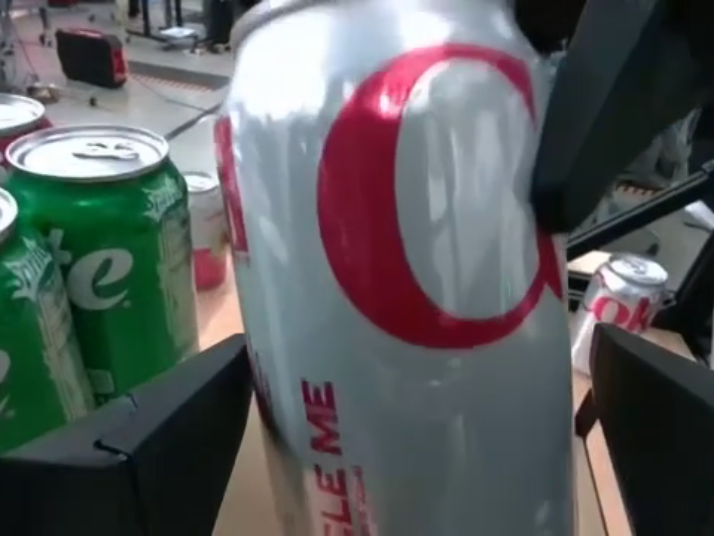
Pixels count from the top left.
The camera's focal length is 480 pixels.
Give the depth of point (173, 34) relative to the camera. Give it in centimeters.
502cm
Estimate depth: point (272, 91). Give it in centimeters.
7cm
Give me the direct distance from point (33, 410) to point (203, 404). Give it in centimeters.
10cm
Range to point (137, 139), in centimeters?
19cm
i need the depth for point (192, 381)
Give it in centimeters.
8cm
In terms of depth, which comes first from the camera: point (33, 410) or point (579, 142)?
Point (579, 142)
Determine the distance from point (579, 142) to point (192, 381). Give it in centimeters.
7cm
